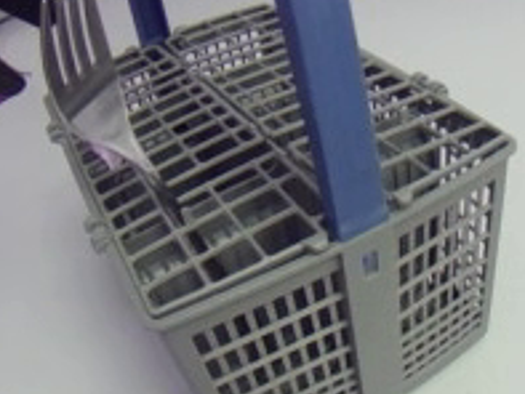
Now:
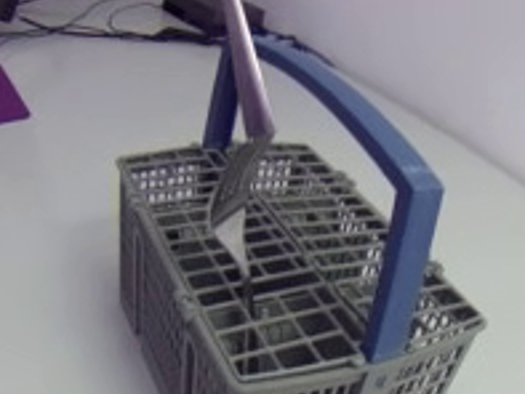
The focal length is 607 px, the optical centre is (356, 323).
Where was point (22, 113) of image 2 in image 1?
[15, 88]
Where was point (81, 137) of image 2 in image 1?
hidden
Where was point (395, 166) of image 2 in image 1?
out of view
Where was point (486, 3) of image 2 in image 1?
out of view
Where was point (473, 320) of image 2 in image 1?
[494, 144]
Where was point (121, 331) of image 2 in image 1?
[120, 281]
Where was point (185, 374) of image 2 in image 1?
hidden
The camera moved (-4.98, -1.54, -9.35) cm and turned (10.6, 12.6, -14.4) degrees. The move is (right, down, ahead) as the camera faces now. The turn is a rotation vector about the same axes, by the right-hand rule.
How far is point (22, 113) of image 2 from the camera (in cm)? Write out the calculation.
Same point in image 1: (15, 88)
Lens distortion: too large to triangulate
Estimated depth ≈ 65.1 cm
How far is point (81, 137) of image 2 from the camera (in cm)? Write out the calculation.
Same point in image 1: hidden, so can't triangulate
Estimated depth ≈ 63.1 cm
